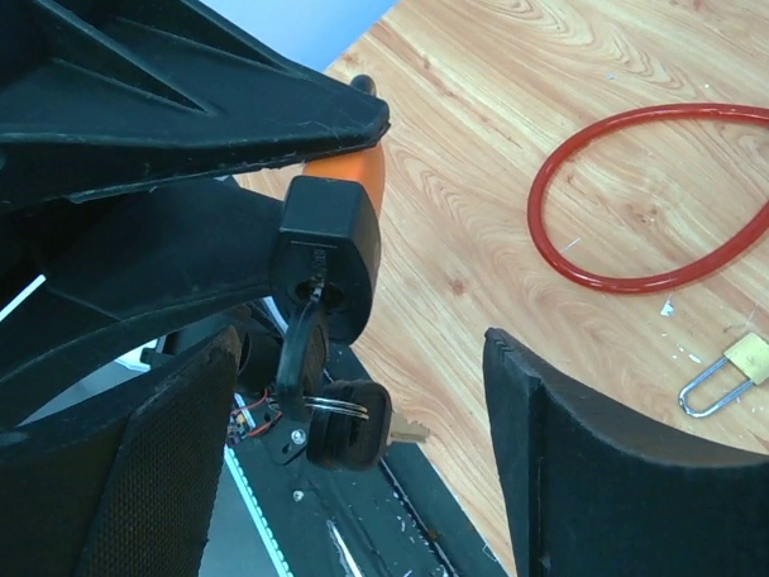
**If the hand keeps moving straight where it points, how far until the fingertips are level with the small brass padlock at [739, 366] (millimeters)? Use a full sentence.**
In the pointing direction, the distance still to close between the jaws and the small brass padlock at [739, 366] is 115 mm.

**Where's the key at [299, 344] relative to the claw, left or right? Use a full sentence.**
Measured against the claw, the key at [299, 344] lies left.

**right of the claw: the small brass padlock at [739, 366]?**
yep

